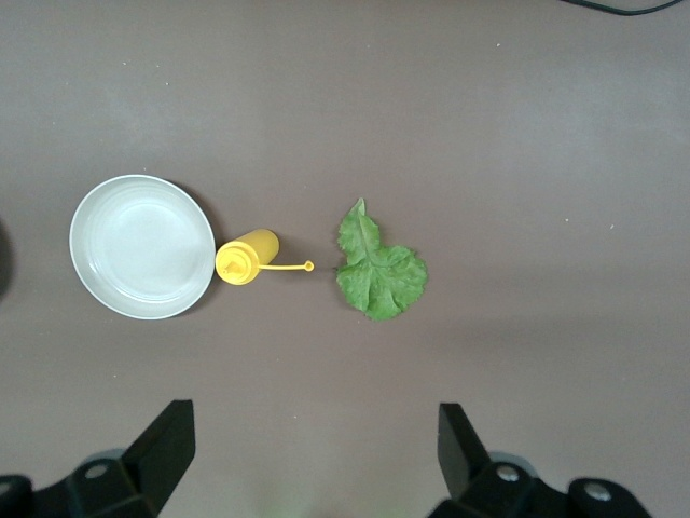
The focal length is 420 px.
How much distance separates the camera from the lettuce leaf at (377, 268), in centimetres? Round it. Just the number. 58
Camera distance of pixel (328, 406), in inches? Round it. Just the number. 25
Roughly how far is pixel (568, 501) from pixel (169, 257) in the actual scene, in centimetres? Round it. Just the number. 57
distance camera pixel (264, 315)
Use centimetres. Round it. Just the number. 60
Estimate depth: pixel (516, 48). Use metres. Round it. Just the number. 0.53
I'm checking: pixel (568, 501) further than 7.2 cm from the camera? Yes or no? yes
